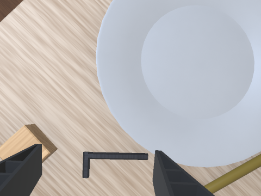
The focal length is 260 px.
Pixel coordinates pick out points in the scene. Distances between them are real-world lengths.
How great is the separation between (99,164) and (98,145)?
19mm

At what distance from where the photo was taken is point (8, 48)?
0.258 metres

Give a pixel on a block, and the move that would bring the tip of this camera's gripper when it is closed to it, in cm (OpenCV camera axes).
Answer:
[26, 141], offset (-7.1, 0.2, 7.9)

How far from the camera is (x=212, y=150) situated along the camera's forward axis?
25.0 centimetres

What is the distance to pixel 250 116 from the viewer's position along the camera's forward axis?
26.1 centimetres

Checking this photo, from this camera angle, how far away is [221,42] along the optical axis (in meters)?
0.271

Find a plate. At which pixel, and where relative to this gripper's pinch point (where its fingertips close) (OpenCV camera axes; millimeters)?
(200, 75), offset (89, -58, 125)

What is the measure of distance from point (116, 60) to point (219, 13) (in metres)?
0.119

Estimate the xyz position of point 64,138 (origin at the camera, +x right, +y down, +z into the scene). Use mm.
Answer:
(-64, 40, 256)

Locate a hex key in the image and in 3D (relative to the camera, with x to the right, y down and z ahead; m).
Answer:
(109, 157), at (-0.021, 0.057, 0.252)

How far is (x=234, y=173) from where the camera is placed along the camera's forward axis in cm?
25.7

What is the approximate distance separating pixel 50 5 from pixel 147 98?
0.136 meters

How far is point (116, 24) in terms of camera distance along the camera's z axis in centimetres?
25.1

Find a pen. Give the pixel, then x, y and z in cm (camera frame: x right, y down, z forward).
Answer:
(243,169), at (11.0, 7.0, 25.7)

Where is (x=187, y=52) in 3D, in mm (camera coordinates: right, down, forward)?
(58, -46, 267)

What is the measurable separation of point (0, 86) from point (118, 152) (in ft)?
0.434

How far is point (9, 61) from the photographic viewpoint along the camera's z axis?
25.7 centimetres

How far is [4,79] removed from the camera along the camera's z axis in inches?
10.07
